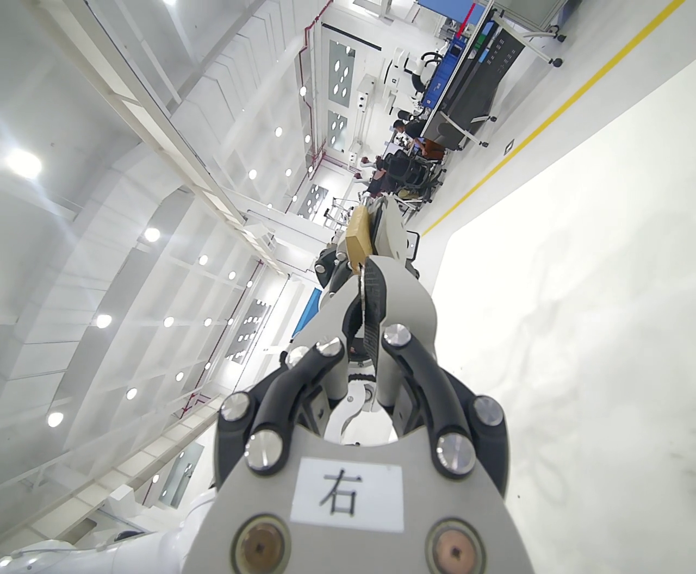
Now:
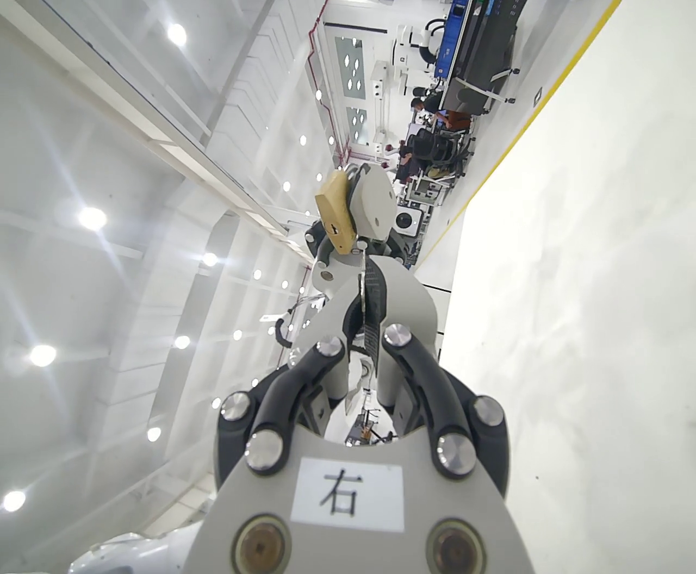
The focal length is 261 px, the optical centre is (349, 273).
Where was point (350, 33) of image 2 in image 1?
[346, 41]
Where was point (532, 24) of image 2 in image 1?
[514, 80]
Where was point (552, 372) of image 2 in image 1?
[538, 410]
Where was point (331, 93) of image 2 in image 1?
[316, 93]
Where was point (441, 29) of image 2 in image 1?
[434, 63]
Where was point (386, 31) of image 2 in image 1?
[380, 49]
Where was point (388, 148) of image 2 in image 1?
[364, 160]
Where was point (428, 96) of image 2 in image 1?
[411, 121]
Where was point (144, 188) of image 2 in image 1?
[92, 142]
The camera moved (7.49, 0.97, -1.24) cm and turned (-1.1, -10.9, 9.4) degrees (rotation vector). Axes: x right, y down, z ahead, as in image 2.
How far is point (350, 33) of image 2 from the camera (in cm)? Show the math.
Same point in image 1: (346, 41)
Lens distortion: too large to triangulate
Depth by eye ≈ 478.4 cm
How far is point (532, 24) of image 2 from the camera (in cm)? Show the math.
Same point in image 1: (514, 80)
Lens distortion: too large to triangulate
Depth by eye ≈ 242.2 cm
